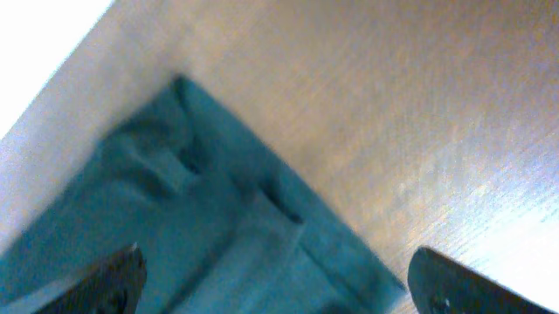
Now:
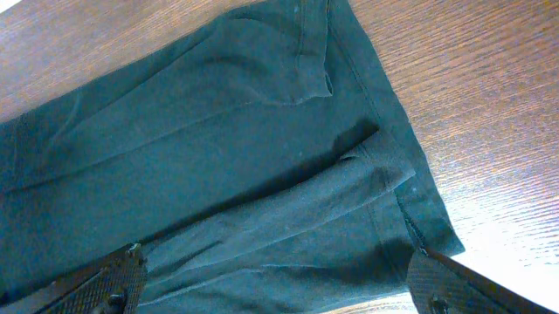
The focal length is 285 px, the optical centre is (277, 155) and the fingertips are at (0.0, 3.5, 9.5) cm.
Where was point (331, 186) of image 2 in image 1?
[237, 268]
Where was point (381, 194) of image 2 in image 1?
[286, 257]
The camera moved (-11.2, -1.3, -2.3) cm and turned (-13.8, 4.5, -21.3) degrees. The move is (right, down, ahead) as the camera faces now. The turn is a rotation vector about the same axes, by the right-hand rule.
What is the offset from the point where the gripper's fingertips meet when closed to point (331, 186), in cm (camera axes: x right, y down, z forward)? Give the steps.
Same point in image 1: (237, 268)
Lens distortion: small
With the camera's turn undone = (237, 268) rotated by (13.8, -4.5, 21.3) degrees = (192, 172)
Disparity in x = 192 - 331 = -139 px
Pixels from centre = 192 - 277 = -85 px
Depth = (focal length * move right - pixels from centre * move ahead) / disparity = (285 * (-11.2) - (-85) * (-2.3)) / (-139) = (-3192 - 195.5) / (-139) = -3387.5 / (-139) = 24.4 cm
Right of the camera = (x - centre x) * depth / focal length = (331 - 277) * 24.4 / 285 = 4.6 cm
Down from the camera = (y - centre y) * depth / focal length = (186 - 155) * 24.4 / 285 = 2.7 cm
From the fingertips = (right, down, depth) - fingertips = (4.6, 2.7, 24.4) - (0.0, 3.5, 9.5) = (4.6, -0.8, 14.9) cm
Between the fingers? no
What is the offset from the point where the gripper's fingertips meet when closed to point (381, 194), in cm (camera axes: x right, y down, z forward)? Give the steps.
Same point in image 1: (286, 257)
Lens distortion: small
With the camera's turn undone = (286, 257) rotated by (13.8, -4.5, 21.3) degrees = (241, 179)
Disparity in x = 241 - 381 = -140 px
Pixels from centre = 241 - 277 = -36 px
Depth = (focal length * move right - pixels from centre * move ahead) / disparity = (285 * (-11.2) - (-36) * (-2.3)) / (-140) = (-3192 - 82.8) / (-140) = -3274.8 / (-140) = 23.4 cm
Right of the camera = (x - centre x) * depth / focal length = (381 - 277) * 23.4 / 285 = 8.5 cm
Down from the camera = (y - centre y) * depth / focal length = (194 - 155) * 23.4 / 285 = 3.2 cm
From the fingertips = (right, down, depth) - fingertips = (8.5, 3.2, 23.4) - (0.0, 3.5, 9.5) = (8.5, -0.3, 13.9) cm
Between the fingers? no
